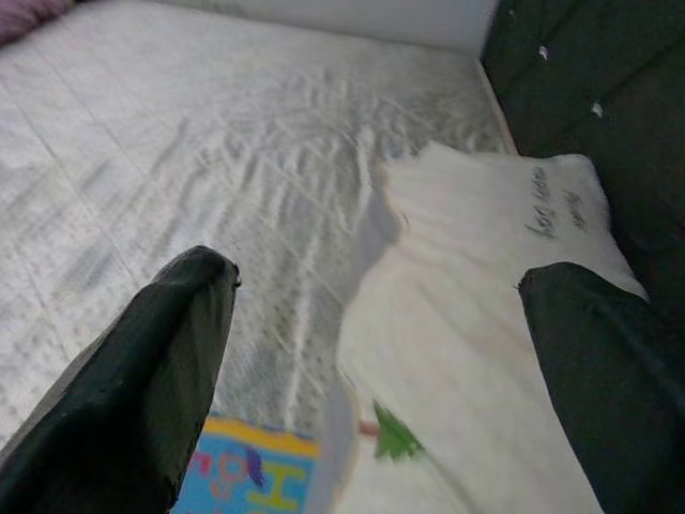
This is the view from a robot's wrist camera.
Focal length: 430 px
1. closer to camera: the spot at pixel column 490, row 92 or the spot at pixel column 423, row 177?
the spot at pixel column 423, row 177
2. Is the spot at pixel column 79, row 43 farther from the camera than the spot at pixel column 512, row 469, or is it the other way around?
the spot at pixel column 79, row 43
3. What's the depth to the spot at pixel column 391, row 139? Report lengths in millimeters.
around 861 millimeters
4. Which object lies further away from the lens, the spot at pixel column 354, row 129 or the spot at pixel column 317, row 192?
the spot at pixel column 354, row 129
5. In the actual world, the spot at pixel column 423, row 177 is how far from the spot at pixel column 512, row 469? Report lengths in millimeters.
around 349 millimeters
6. How far is the spot at pixel column 317, row 192 to the spot at pixel column 354, row 129? Report lengths in millimeters.
around 227 millimeters
